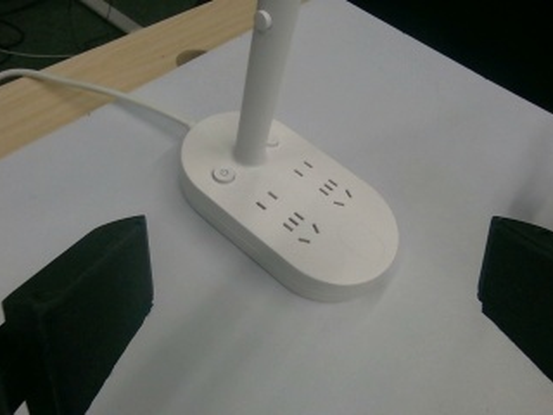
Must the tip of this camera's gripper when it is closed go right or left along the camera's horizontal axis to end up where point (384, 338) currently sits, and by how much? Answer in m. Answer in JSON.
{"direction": "right", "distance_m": 0.063}

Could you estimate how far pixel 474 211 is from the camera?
13.40 inches

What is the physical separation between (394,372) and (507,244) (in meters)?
0.191

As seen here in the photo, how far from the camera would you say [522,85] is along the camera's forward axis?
0.598 meters

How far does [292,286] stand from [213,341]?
0.062 meters

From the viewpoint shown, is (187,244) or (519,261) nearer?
(519,261)

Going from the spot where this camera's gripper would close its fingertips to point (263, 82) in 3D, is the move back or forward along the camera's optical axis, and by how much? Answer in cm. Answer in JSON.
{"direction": "forward", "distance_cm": 10.7}

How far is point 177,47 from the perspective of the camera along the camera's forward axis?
428 millimetres

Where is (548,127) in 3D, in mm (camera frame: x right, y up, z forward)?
(325, 96, 442)

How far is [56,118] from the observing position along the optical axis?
0.336m

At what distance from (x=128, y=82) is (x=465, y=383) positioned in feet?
1.290

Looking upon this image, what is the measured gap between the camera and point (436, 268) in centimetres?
29.7

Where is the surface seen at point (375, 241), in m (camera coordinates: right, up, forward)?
(0.070, -0.024, 0.263)

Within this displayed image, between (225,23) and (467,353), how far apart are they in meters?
0.444

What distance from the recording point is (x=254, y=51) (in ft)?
0.682

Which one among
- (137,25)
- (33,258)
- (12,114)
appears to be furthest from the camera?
(137,25)

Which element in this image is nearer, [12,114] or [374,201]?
[374,201]

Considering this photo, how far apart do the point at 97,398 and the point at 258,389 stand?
0.292 feet

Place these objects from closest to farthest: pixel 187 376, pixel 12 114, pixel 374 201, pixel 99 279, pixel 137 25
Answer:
pixel 99 279 → pixel 187 376 → pixel 374 201 → pixel 12 114 → pixel 137 25

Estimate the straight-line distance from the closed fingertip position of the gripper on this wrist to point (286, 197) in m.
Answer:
0.155

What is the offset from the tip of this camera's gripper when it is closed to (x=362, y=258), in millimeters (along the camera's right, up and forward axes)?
(47, -27, 139)

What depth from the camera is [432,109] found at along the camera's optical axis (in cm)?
41.8

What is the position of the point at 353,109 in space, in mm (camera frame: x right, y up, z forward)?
(80, 102, 391)

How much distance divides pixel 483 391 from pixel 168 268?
227 millimetres

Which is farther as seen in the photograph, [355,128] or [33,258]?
[355,128]

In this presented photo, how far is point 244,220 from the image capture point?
25.1 cm

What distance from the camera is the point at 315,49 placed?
0.441 meters
